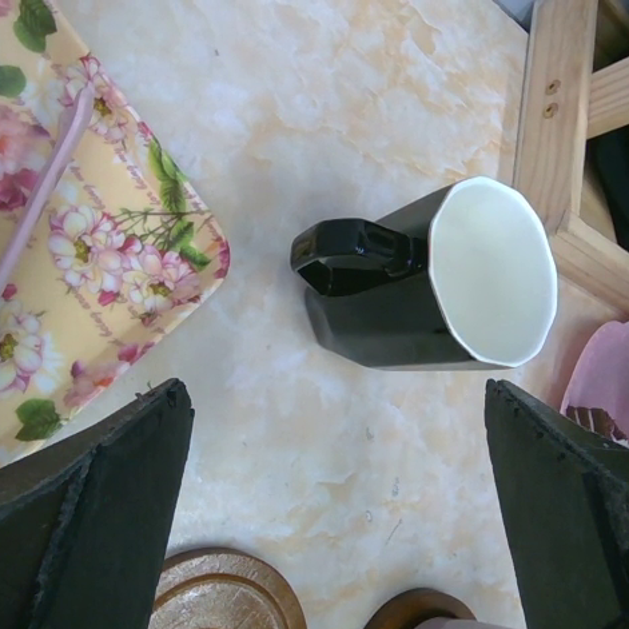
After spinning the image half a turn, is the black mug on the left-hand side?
Yes
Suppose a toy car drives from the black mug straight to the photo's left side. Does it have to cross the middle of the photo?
Yes
